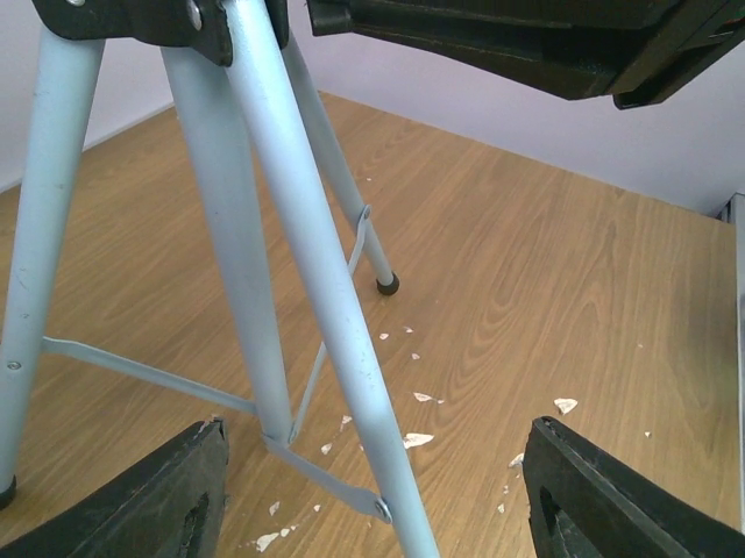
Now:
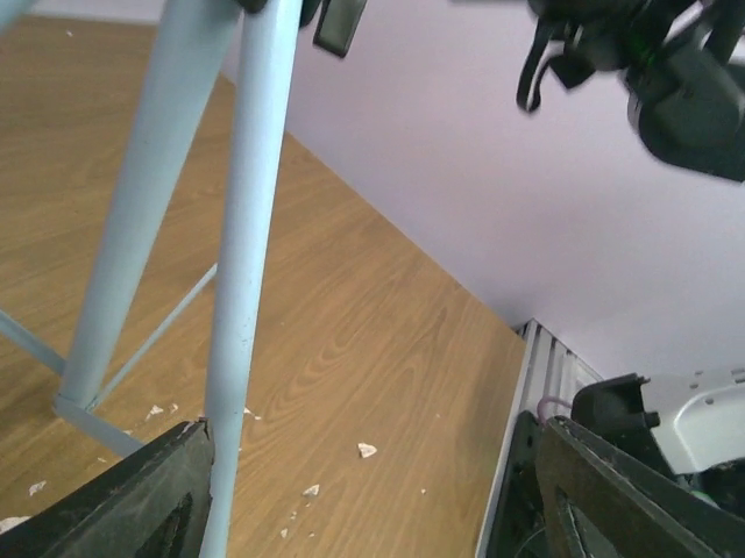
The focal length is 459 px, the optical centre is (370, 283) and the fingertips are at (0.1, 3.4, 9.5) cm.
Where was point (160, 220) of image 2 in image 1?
[267, 271]
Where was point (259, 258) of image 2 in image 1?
[346, 294]
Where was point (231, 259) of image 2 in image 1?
[319, 307]
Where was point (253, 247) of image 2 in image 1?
[331, 287]
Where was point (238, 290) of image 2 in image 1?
[339, 332]
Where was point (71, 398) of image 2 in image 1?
[272, 436]
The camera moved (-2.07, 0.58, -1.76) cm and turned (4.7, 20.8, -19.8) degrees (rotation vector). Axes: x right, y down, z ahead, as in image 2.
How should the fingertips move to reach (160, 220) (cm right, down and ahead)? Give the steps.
Same point in image 1: (267, 271)
Lens distortion: small
With the camera's turn undone = (267, 271) rotated by (-4.7, -20.8, 19.8) degrees = (77, 238)
Parallax in x = 77 - 160 = -83 px
Pixels from centre = 77 - 370 = -293 px
Depth = (focal length × move right - pixels from centre × move ahead) / parallax = (459 × (-2.07) - (-293) × (-1.76)) / (-83) = (-950.13 - 515.68) / (-83) = -1465.81 / (-83) = 17.7 cm
Right of the camera = (x - centre x) × depth / focal length = (160 - 370) × 17.7 / 459 = -8.1 cm
Down from the camera = (y - centre y) × depth / focal length = (220 - 283) × 17.7 / 459 = -2.4 cm
Offset = (right, down, depth) - fingertips = (-8.1, -2.4, 17.7) - (0.1, 3.4, 9.5) = (-8.2, -5.8, 8.2) cm
If I closed now, would that point be between the fingertips? no
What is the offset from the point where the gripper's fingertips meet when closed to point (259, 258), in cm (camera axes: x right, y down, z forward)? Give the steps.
Same point in image 1: (346, 294)
Lens distortion: small
With the camera's turn undone = (346, 294) rotated by (-4.7, -20.8, 19.8) degrees = (161, 294)
Parallax in x = 161 - 259 = -98 px
Pixels from centre = 161 - 370 = -209 px
Depth = (focal length × move right - pixels from centre × move ahead) / parallax = (459 × (-2.07) - (-209) × (-1.76)) / (-98) = (-950.13 - 367.84) / (-98) = -1317.97 / (-98) = 13.4 cm
Right of the camera = (x - centre x) × depth / focal length = (259 - 370) × 13.4 / 459 = -3.2 cm
Down from the camera = (y - centre y) × depth / focal length = (258 - 283) × 13.4 / 459 = -0.7 cm
Offset = (right, down, depth) - fingertips = (-3.2, -0.7, 13.4) - (0.1, 3.4, 9.5) = (-3.3, -4.1, 3.9) cm
If I closed now, would that point be between the fingertips? no
